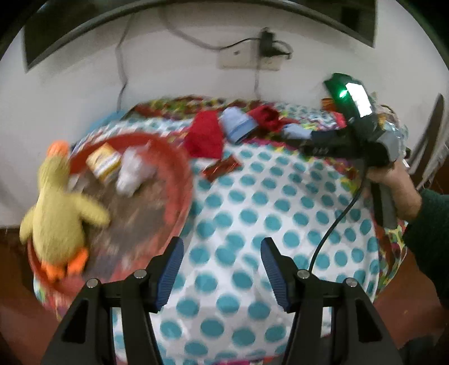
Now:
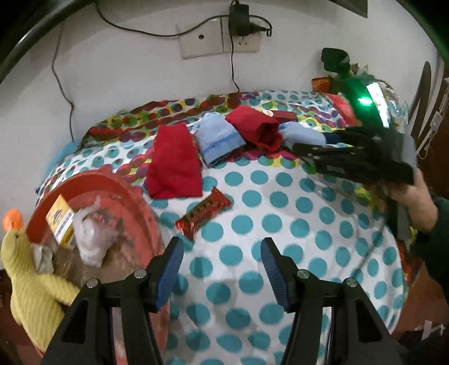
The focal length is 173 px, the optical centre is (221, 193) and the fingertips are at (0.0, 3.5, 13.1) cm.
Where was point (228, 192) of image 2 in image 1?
[241, 160]
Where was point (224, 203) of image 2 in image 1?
[238, 164]
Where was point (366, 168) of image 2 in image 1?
[348, 147]
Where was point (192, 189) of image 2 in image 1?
[216, 154]
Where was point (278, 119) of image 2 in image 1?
[284, 122]
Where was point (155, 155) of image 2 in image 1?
[194, 127]
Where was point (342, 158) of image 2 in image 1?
[328, 141]
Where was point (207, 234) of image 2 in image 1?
[222, 181]
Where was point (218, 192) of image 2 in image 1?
[234, 158]
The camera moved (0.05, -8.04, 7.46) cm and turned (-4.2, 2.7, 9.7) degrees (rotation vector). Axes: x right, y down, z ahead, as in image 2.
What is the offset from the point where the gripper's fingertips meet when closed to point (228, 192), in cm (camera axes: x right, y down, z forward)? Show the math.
Same point in image 1: (241, 160)
Lens distortion: small
With the camera's turn undone = (241, 160) rotated by (4.2, -2.7, -9.7) degrees = (226, 145)
Disparity in y = 145 - 192 = -47 px
Pixels from centre = 145 - 193 = -48 px
Depth = (focal length * move down - pixels from centre * move ahead) / disparity = (173 * (-8.04) - (-48) * 7.46) / (-47) = (-1390.92 - (-358.08)) / (-47) = -1032.84 / (-47) = 22.0 cm
Right of the camera = (x - centre x) * depth / focal length = (228 - 221) * 22.0 / 173 = 0.9 cm
Down from the camera = (y - centre y) * depth / focal length = (192 - 193) * 22.0 / 173 = -0.1 cm
From the fingertips = (right, down, depth) - fingertips = (0.9, -0.1, 22.0) - (0.0, 3.5, 13.1) = (0.9, -3.6, 8.9) cm
If I closed now, would that point be between the fingertips? no
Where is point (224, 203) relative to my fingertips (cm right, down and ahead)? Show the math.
Same point in image 1: (238, 164)
Lens distortion: small
With the camera's turn undone = (238, 164) rotated by (4.2, -2.7, -9.7) degrees = (224, 149)
Disparity in y = 149 - 203 = -54 px
Pixels from centre = 149 - 193 = -44 px
Depth = (focal length * move down - pixels from centre * move ahead) / disparity = (173 * (-8.04) - (-44) * 7.46) / (-54) = (-1390.92 - (-328.24)) / (-54) = -1062.68 / (-54) = 19.7 cm
Right of the camera = (x - centre x) * depth / focal length = (224 - 221) * 19.7 / 173 = 0.3 cm
Down from the camera = (y - centre y) * depth / focal length = (203 - 193) * 19.7 / 173 = 1.1 cm
From the fingertips = (right, down, depth) - fingertips = (0.3, 1.1, 19.7) - (0.0, 3.5, 13.1) = (0.3, -2.4, 6.6) cm
If I closed now, would that point be between the fingertips? no
